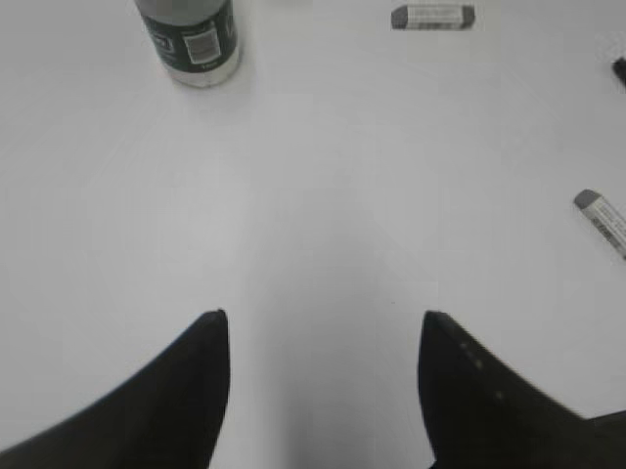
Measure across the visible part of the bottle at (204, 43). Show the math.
True size ≈ 5.7 cm
Opposite edges: (155, 43), (238, 43)
Apparent size = 238 - 155 = 83 px
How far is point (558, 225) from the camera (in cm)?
35.9
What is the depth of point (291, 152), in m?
0.358
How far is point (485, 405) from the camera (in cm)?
7.9
